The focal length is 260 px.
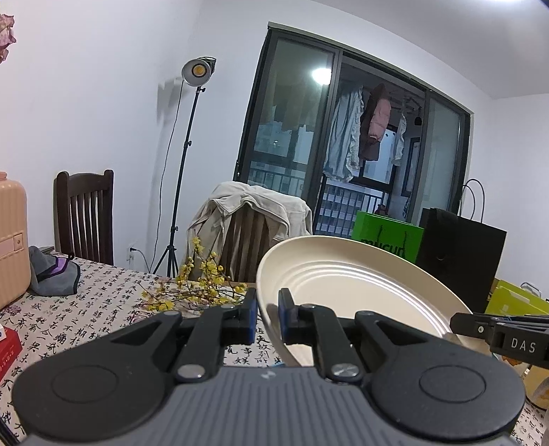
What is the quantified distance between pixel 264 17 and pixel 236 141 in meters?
1.167

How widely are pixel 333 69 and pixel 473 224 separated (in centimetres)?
196.1

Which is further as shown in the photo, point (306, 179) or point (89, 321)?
point (306, 179)

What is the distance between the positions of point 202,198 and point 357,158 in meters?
1.701

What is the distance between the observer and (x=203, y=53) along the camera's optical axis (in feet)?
5.547

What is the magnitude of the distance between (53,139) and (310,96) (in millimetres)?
1956

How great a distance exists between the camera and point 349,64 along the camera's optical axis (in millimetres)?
2177

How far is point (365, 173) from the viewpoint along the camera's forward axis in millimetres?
4006

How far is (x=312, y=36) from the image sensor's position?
184.7 centimetres

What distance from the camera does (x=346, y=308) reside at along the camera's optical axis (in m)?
0.189

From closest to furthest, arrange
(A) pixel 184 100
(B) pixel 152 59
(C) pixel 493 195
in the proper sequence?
(B) pixel 152 59, (A) pixel 184 100, (C) pixel 493 195

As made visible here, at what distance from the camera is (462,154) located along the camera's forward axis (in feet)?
7.705

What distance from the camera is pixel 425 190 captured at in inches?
93.75

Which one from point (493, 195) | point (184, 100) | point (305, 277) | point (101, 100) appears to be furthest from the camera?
point (493, 195)

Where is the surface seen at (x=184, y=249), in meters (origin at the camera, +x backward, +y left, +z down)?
(-1.780, 0.635, 0.184)

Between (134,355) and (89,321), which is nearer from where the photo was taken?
(134,355)

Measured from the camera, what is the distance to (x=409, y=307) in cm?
20.9

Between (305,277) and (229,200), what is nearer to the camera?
(305,277)

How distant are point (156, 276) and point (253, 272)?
732mm

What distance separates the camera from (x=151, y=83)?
1297 mm

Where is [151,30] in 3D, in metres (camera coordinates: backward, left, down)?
(-1.003, 0.640, -1.031)

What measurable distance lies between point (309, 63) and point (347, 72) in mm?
687

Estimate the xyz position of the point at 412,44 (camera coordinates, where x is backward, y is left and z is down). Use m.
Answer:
(-1.931, -1.400, -1.816)
